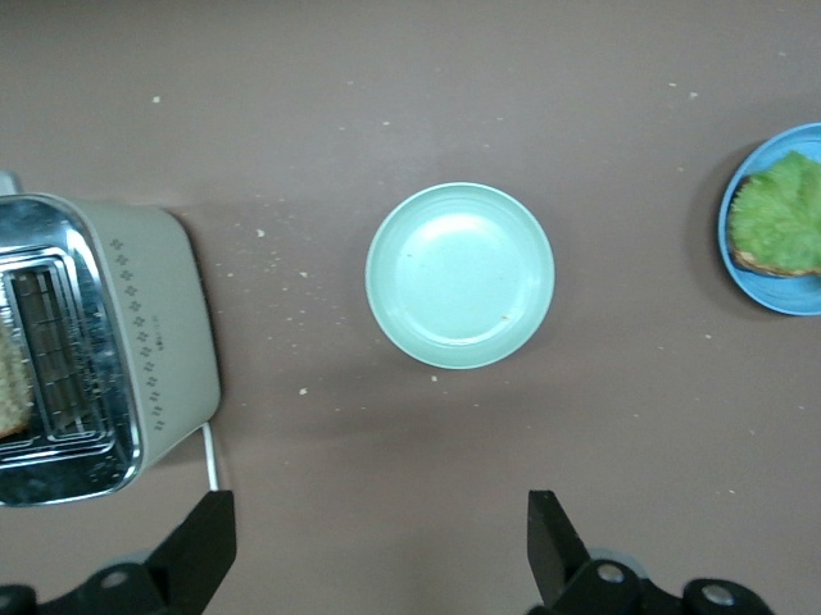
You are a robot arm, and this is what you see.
direction to move the pale green plate seen at x=461, y=277 to reach the toaster, left or right: left
Centring the blue plate seen at x=778, y=292 horizontally in the photo means moving it to the left.
